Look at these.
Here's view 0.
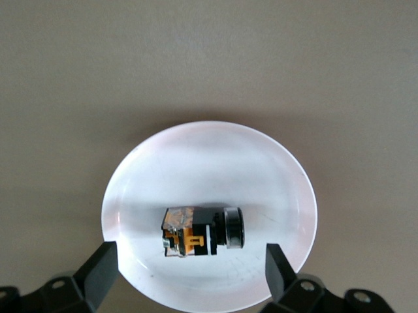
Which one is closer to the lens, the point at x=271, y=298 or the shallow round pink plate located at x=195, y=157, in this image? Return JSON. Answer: {"estimate": "shallow round pink plate located at x=195, y=157"}
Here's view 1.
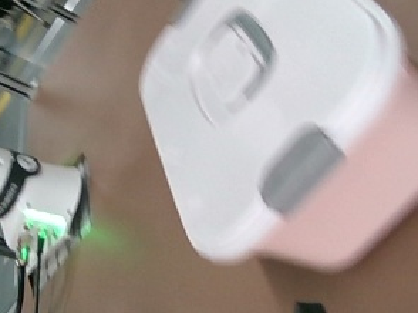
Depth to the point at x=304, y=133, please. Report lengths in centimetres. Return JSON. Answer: {"estimate_cm": 39.7}
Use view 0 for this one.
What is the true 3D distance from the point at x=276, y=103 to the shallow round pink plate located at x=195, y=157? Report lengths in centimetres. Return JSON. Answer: {"estimate_cm": 8.2}
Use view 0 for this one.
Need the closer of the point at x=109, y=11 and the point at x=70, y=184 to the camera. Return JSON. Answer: {"estimate": "point at x=109, y=11"}
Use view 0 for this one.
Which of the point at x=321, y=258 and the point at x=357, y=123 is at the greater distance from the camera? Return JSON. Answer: {"estimate": "point at x=321, y=258"}
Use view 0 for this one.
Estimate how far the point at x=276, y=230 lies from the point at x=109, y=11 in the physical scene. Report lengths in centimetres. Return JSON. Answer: {"estimate_cm": 23.3}
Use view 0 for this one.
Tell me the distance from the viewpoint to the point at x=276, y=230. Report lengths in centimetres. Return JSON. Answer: {"estimate_cm": 23.8}
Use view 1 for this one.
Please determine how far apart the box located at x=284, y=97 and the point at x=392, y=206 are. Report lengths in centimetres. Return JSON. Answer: {"estimate_cm": 13.1}
